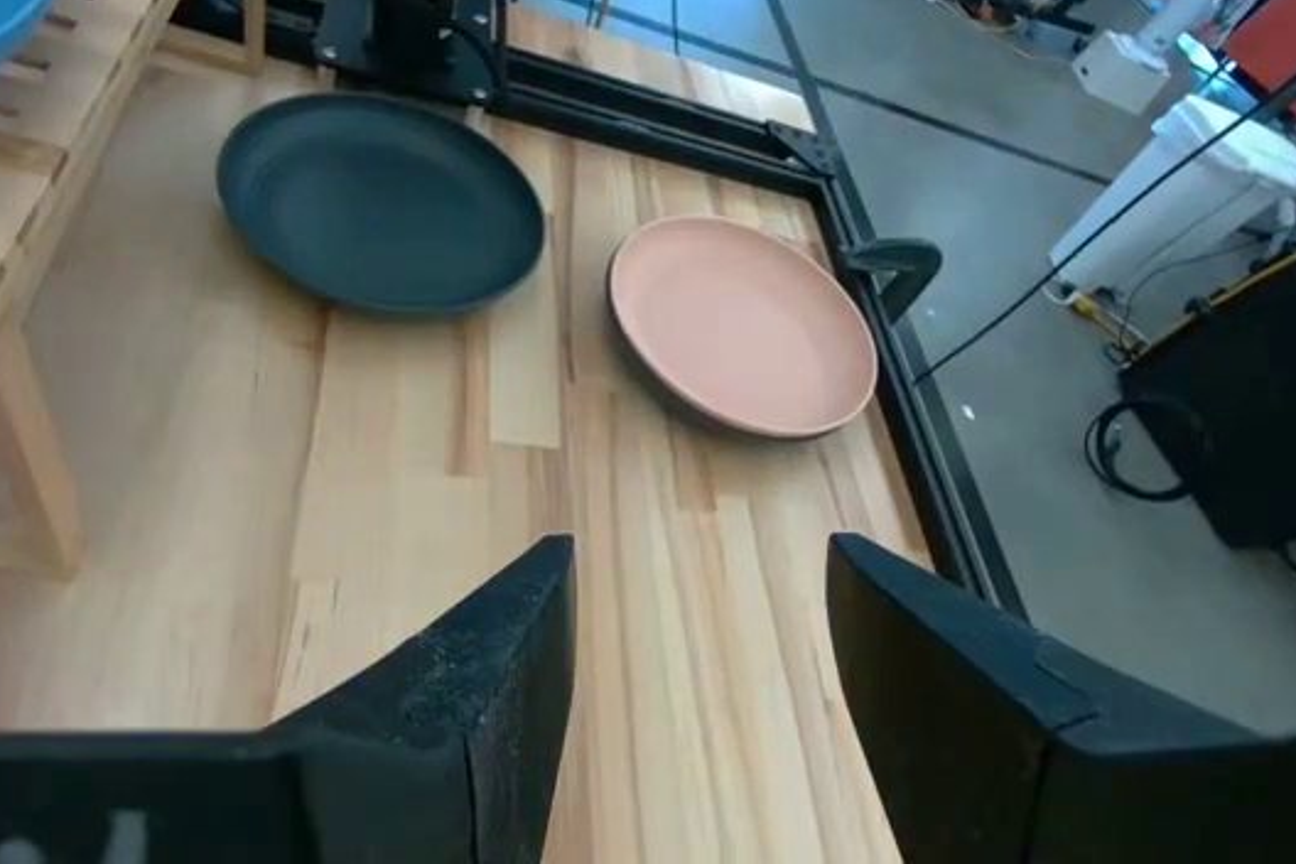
would the darker plate located at <376, 200> be more than 30 cm across
Return a boolean.
Answer:
False
Quick one: depth of the darker plate located at <376, 200>? In cm, please.
Answer:
51.3 cm.
Compute the norm of the vector from the darker plate located at <376, 200> to the salmon pink plate located at <742, 325>. In cm, please.
Answer:
26.8 cm.
